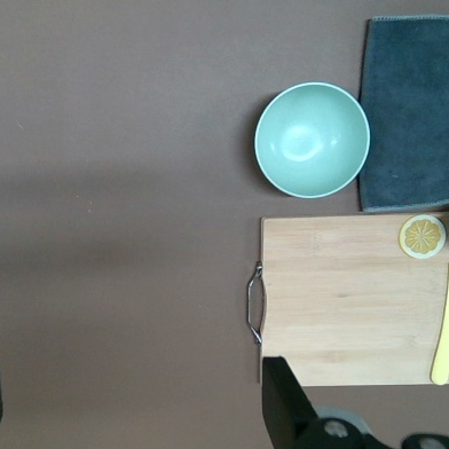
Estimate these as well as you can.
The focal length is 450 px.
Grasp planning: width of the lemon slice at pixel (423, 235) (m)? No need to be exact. 0.06
